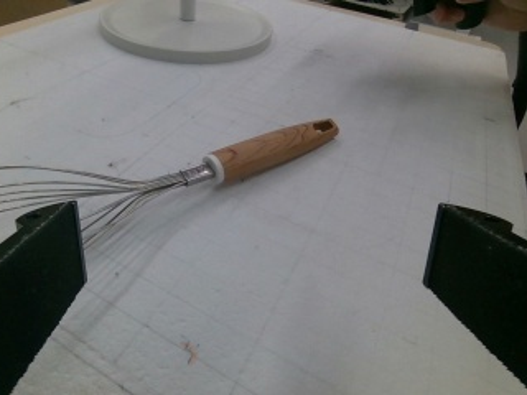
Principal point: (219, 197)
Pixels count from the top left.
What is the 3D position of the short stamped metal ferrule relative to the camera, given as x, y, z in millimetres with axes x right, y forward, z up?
(-14, 223, 14)
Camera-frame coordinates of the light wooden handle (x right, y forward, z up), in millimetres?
(17, 232, 25)
